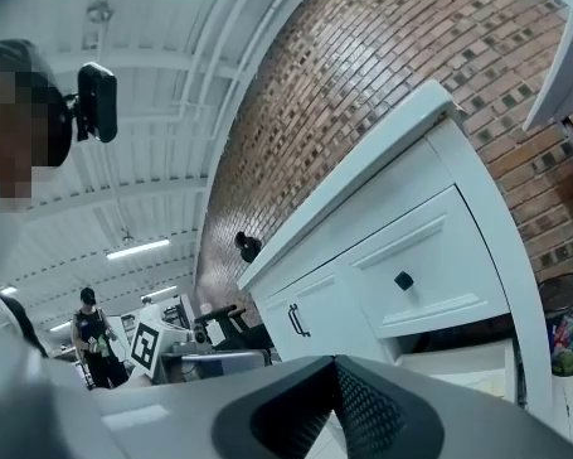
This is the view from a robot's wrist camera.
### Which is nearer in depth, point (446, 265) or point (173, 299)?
Point (446, 265)

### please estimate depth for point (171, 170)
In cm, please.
Approximately 282 centimetres

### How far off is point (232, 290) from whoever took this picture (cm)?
Approximately 298 centimetres

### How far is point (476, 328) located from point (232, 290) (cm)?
Approximately 307 centimetres

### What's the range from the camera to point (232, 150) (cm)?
Approximately 209 centimetres

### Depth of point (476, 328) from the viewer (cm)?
Approximately 43 centimetres

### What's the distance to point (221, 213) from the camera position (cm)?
Approximately 267 centimetres

